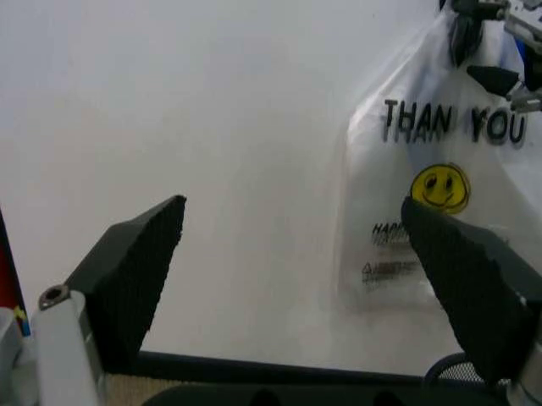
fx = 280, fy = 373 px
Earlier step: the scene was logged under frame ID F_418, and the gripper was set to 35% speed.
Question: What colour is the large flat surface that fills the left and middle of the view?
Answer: White

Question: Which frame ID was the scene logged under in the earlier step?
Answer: F_418

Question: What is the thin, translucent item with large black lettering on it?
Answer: It is a plastic bag.

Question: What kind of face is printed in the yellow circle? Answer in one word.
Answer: Smiley

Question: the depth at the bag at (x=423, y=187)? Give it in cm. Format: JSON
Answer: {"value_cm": 44.1}

